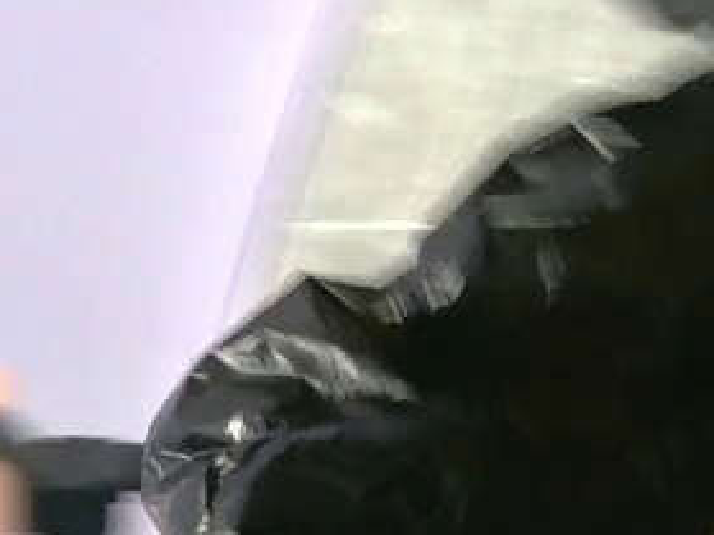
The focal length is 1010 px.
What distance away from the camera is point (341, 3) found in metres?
0.720

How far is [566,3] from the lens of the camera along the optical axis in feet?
1.861

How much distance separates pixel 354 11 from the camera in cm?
72.0

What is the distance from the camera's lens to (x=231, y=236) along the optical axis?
2.314ft

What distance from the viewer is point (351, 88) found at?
0.698m

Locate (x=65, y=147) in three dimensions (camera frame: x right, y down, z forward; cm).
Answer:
(-17.9, -7.3, 61.8)

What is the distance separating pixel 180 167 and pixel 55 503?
12.22 inches

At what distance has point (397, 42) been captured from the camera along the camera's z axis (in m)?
0.674

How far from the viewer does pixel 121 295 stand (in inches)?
26.05

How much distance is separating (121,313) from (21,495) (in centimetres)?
28.3

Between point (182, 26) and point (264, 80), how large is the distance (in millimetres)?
71

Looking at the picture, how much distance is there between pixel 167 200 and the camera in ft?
2.196

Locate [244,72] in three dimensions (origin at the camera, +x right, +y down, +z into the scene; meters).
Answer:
(-0.076, -0.129, 0.684)

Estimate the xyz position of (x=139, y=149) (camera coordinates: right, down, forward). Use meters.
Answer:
(-0.140, -0.075, 0.649)

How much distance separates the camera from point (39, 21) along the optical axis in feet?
1.944
